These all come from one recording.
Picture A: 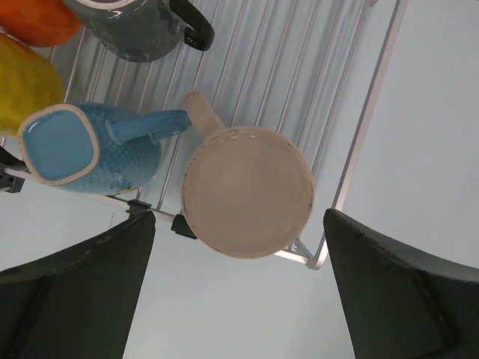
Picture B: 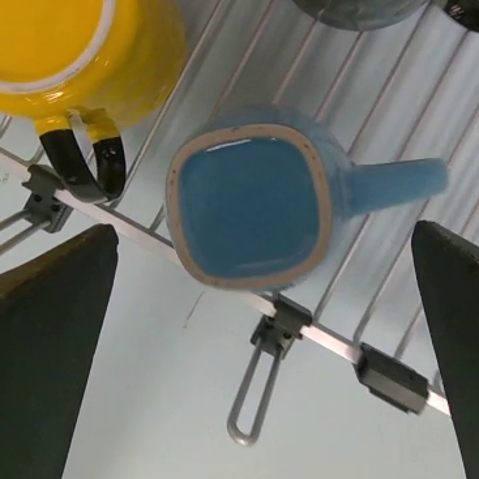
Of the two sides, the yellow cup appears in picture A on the left.
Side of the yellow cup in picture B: left.
